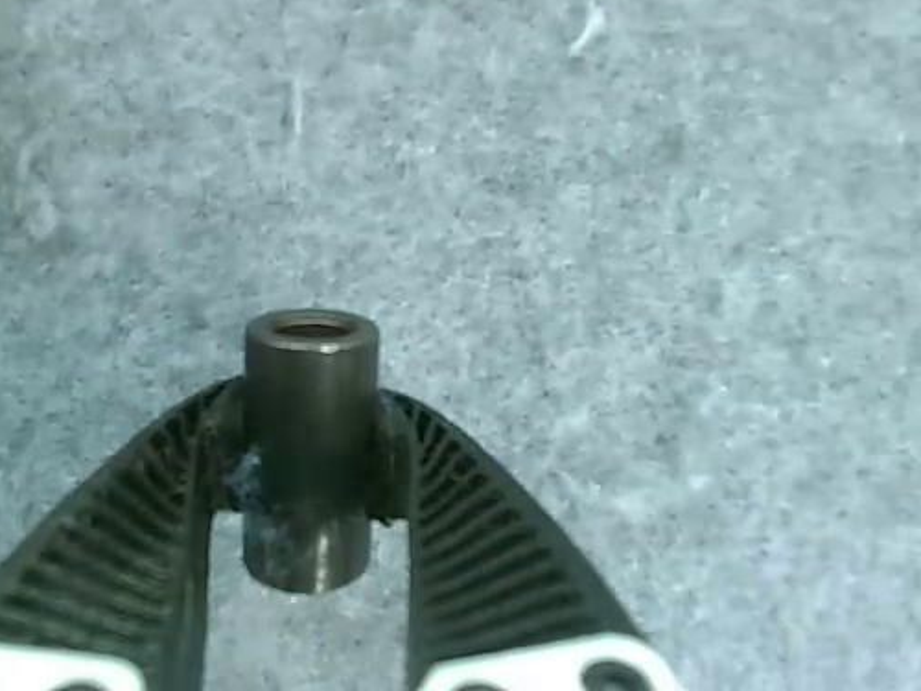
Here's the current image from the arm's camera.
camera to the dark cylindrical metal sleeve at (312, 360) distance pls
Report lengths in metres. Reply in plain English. The picture puts the dark cylindrical metal sleeve at (312, 360) at a depth of 0.109 m.
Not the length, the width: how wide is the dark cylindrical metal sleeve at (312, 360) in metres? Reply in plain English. From the image, the width of the dark cylindrical metal sleeve at (312, 360) is estimated at 0.016 m.
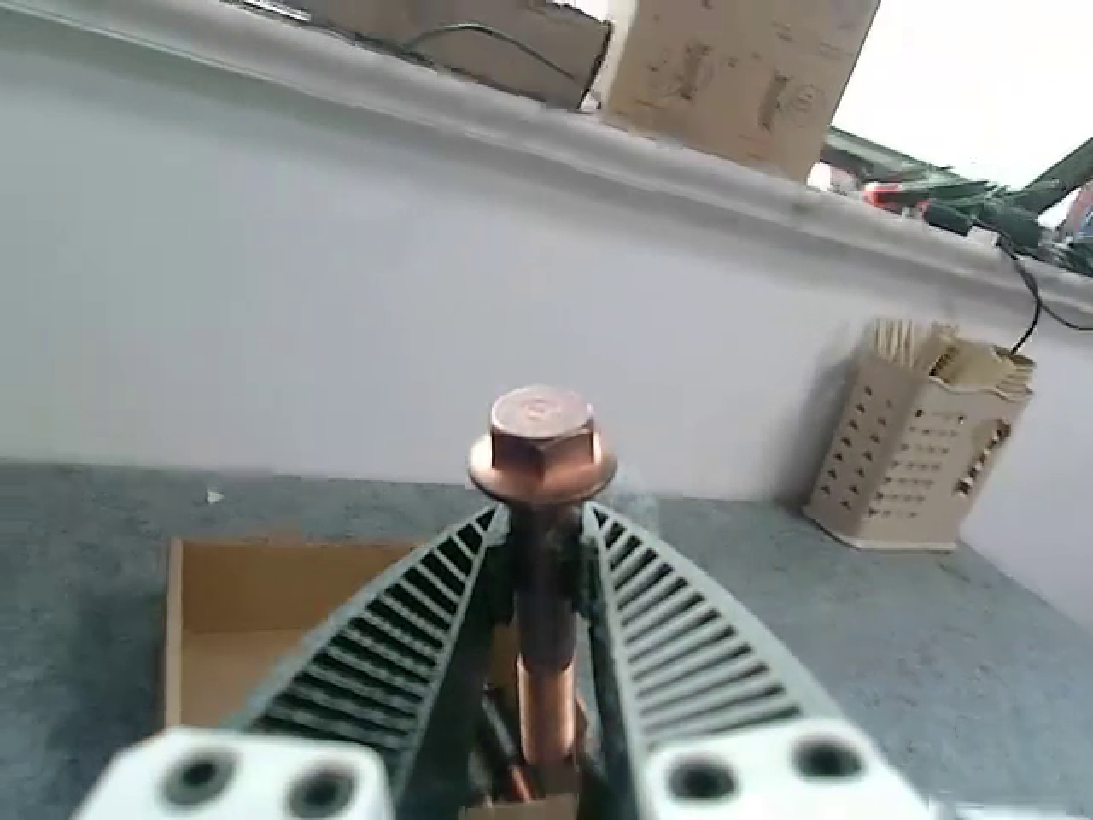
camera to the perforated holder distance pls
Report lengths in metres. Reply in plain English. The picture puts the perforated holder at a depth of 0.634 m.
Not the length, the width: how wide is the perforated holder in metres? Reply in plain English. From the image, the width of the perforated holder is estimated at 0.139 m.
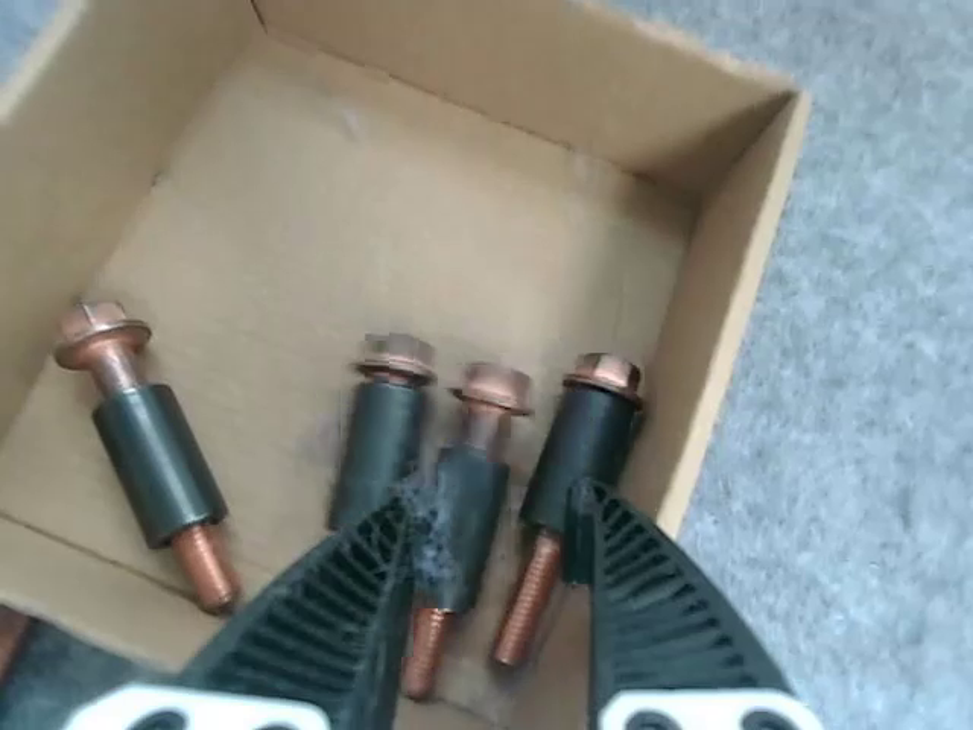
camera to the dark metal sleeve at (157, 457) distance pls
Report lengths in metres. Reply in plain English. The picture puts the dark metal sleeve at (157, 457) at a depth of 0.153 m.
